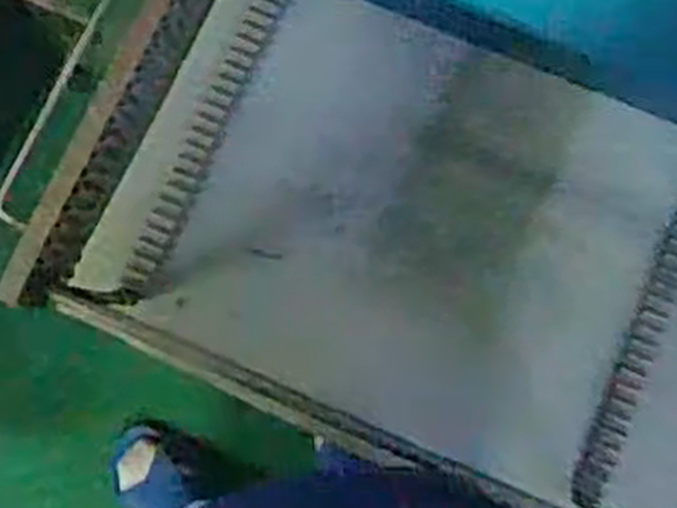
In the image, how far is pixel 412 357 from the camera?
112.1cm

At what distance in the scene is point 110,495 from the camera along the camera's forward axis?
4.936 ft

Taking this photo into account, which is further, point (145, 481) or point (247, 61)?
point (145, 481)

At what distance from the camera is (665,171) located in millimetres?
1043

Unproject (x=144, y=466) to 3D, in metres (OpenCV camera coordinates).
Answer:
(-0.256, 0.276, 1.497)

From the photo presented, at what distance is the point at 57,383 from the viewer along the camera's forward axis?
1.48 meters

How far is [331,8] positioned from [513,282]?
32.0 centimetres

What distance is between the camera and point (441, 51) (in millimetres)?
1078

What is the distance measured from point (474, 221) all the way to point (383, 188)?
0.314 ft

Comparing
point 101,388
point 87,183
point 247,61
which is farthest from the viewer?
point 101,388

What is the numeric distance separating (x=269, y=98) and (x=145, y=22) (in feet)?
0.94

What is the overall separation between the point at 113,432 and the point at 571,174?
2.416ft

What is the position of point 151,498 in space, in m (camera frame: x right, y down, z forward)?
(-0.245, 0.316, 1.497)

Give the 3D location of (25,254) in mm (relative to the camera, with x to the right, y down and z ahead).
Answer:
(-224, 0, 795)

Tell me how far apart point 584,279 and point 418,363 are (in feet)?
0.59

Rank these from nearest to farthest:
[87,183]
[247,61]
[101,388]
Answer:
1. [87,183]
2. [247,61]
3. [101,388]

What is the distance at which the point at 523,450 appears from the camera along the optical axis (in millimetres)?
1097

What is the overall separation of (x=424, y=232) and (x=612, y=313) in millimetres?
193

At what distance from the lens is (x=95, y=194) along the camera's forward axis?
2.654 ft

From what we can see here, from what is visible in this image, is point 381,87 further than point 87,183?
Yes

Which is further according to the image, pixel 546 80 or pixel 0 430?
pixel 0 430

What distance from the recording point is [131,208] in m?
1.01

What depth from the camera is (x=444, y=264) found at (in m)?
1.11
